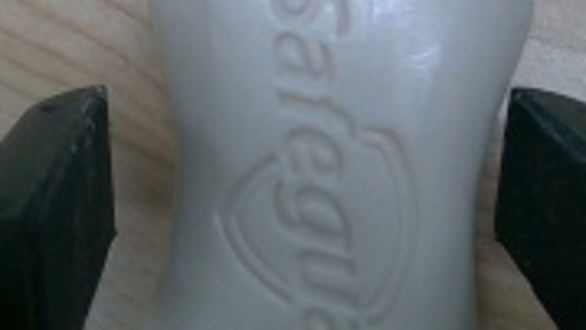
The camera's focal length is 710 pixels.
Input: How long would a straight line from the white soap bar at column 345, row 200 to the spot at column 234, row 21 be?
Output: Best guess: 2.1 cm.
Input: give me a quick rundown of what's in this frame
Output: A whitish Safeguard soap bar fills the middle of the view, sitting on light wood. Dark gripper jaws are visible on the left and right, one on each side of the bar.
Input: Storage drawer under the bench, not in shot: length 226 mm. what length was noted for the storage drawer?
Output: 226 mm
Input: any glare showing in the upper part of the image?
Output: Yes, there's a bright reflection toward the upper right of the middle object.
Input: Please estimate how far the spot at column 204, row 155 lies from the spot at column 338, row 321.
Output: I'd say 2.1 cm.
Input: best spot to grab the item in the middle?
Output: At its narrowed waist, gently.
